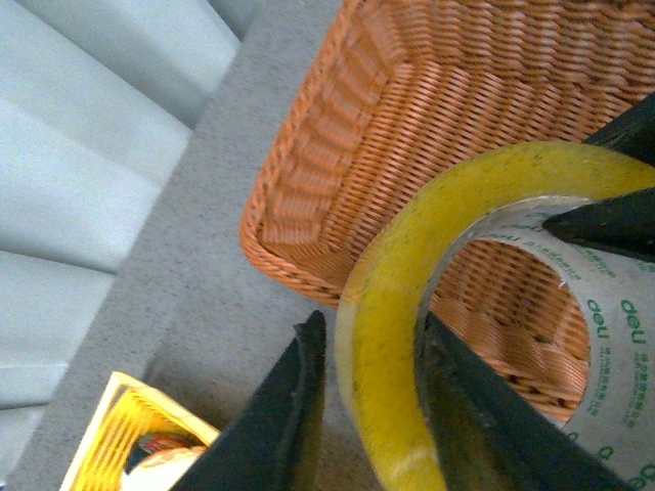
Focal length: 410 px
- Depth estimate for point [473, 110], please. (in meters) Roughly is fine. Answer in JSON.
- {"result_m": 0.30}
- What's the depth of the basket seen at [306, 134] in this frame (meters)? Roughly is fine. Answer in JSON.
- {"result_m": 0.30}
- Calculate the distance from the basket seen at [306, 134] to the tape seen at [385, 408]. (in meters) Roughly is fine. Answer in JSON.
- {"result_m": 0.24}
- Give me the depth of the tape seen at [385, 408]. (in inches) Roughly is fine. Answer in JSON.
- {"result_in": 3}
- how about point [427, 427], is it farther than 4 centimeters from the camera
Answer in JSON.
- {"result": true}
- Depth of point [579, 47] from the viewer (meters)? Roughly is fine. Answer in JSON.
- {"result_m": 0.26}
